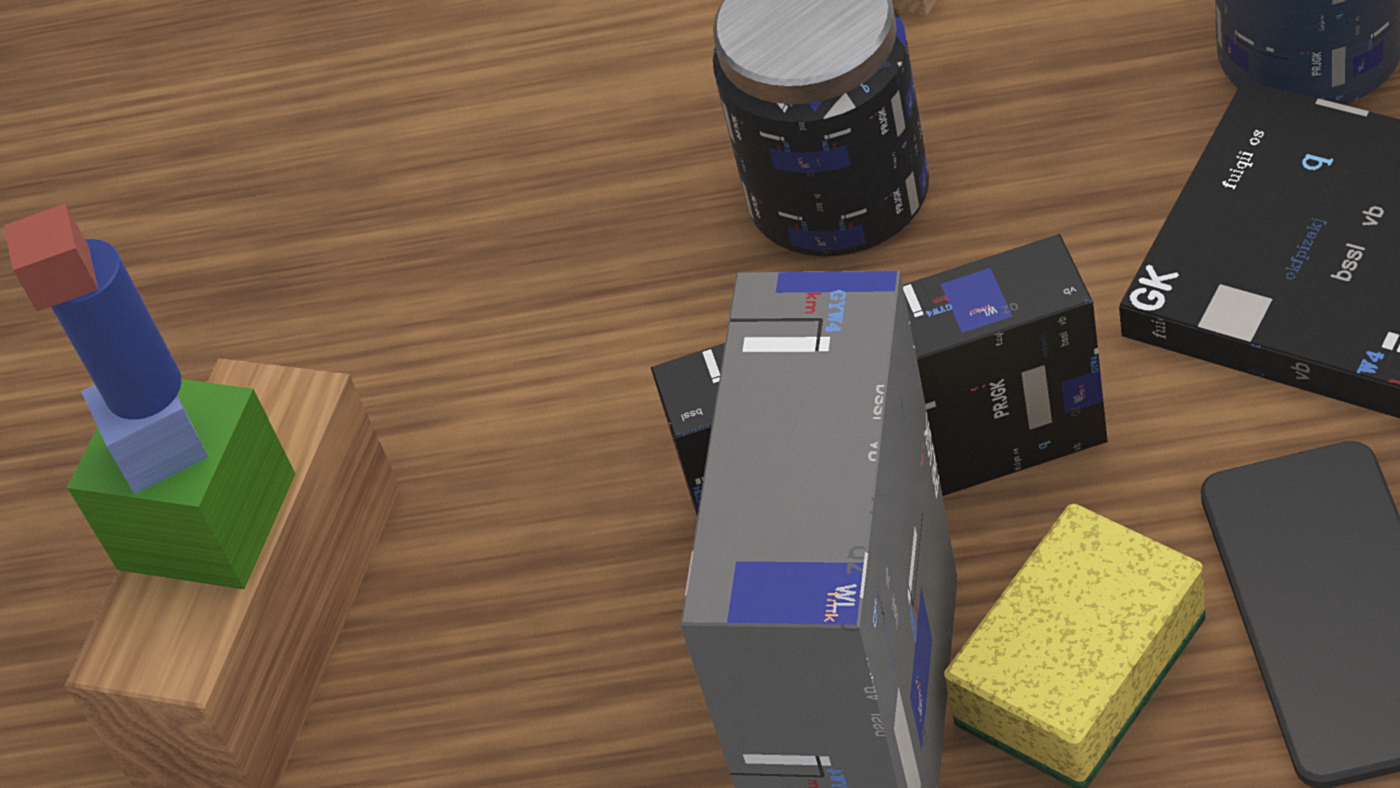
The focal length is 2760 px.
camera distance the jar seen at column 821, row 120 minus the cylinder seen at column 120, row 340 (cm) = 16.8
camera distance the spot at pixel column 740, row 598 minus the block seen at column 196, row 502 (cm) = -13.7
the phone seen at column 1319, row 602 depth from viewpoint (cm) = 105.7
